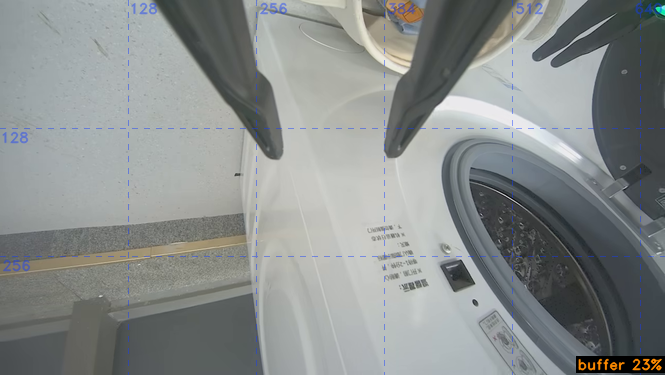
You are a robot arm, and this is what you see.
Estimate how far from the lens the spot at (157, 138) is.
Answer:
approximately 55.9 centimetres
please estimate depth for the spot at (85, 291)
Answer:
approximately 72.5 centimetres
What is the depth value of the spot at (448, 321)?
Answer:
approximately 15.6 centimetres
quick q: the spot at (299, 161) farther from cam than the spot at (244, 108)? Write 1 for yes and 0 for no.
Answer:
1
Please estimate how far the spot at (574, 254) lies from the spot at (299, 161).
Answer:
approximately 47.2 centimetres
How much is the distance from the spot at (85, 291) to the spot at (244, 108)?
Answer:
approximately 102.3 centimetres
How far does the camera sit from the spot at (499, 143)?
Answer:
approximately 39.7 centimetres
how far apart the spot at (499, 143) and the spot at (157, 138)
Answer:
approximately 67.1 centimetres
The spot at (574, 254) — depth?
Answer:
approximately 40.3 centimetres
